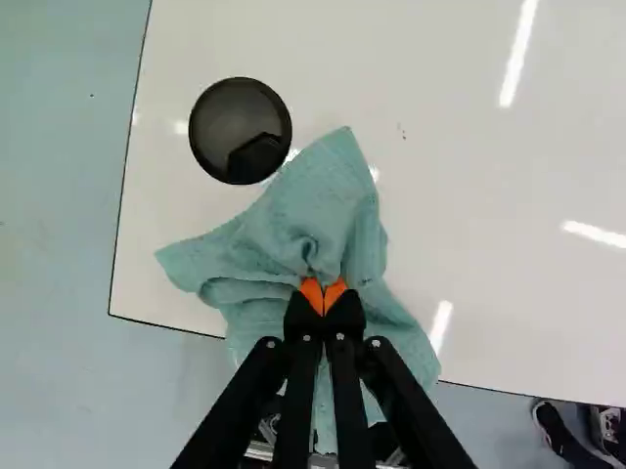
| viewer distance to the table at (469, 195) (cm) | 20.6 |
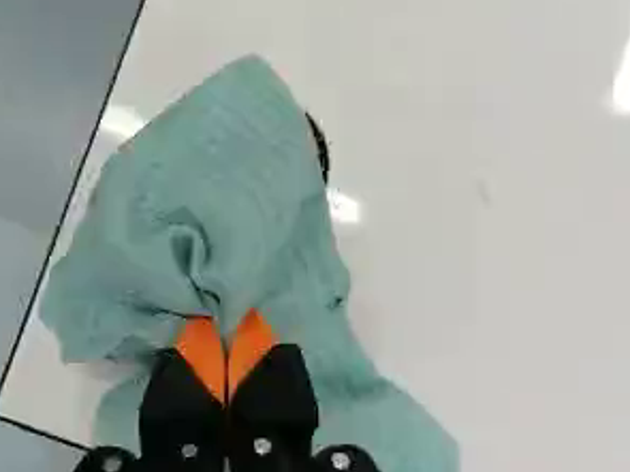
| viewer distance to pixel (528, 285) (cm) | 32.9 |
